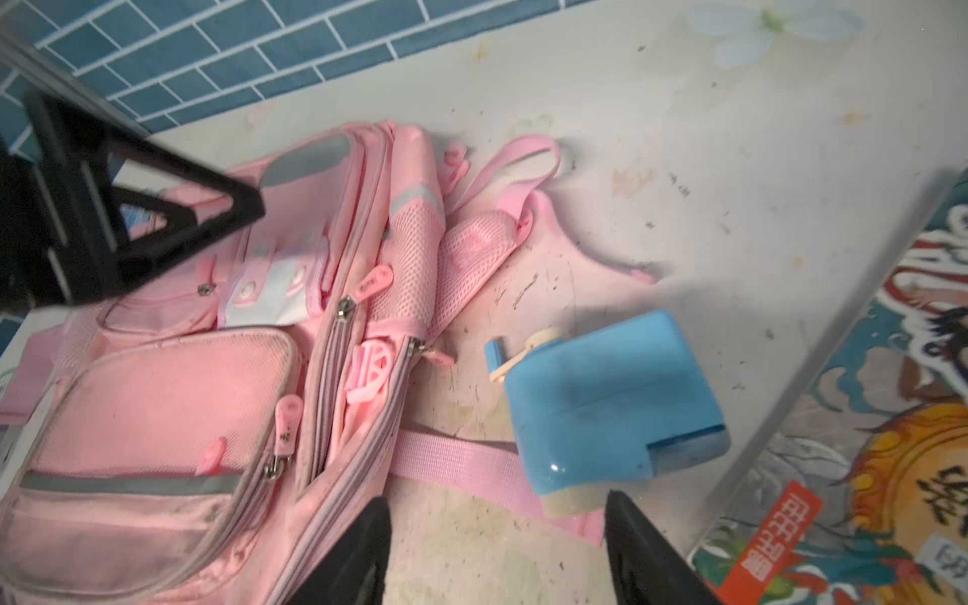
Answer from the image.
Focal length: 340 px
Along whichever side is longest, how long is the blue pencil sharpener? Roughly is fine. Spell it out.
Answer: eighty-three millimetres
Seen from the camera, which is farther off, the blue pencil sharpener or the bag at (209, 455)?
Answer: the bag
How far does the camera sit from the pink strap at (472, 467)? Roughly is fine. Spell it out.
Answer: two hundred five millimetres
